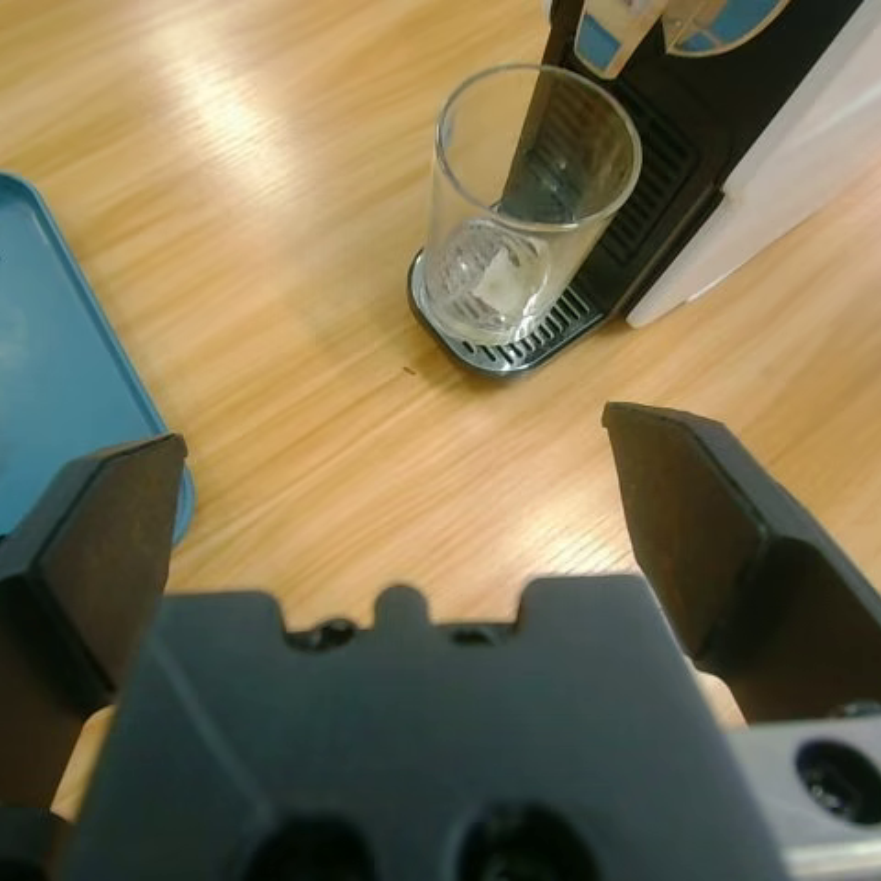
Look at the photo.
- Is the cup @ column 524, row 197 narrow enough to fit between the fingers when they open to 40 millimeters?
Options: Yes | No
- No
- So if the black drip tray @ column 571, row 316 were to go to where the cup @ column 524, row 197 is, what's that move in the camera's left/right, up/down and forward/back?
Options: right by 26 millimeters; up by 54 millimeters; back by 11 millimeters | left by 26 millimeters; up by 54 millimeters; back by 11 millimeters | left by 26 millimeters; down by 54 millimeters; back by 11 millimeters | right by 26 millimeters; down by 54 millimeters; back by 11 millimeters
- left by 26 millimeters; up by 54 millimeters; back by 11 millimeters
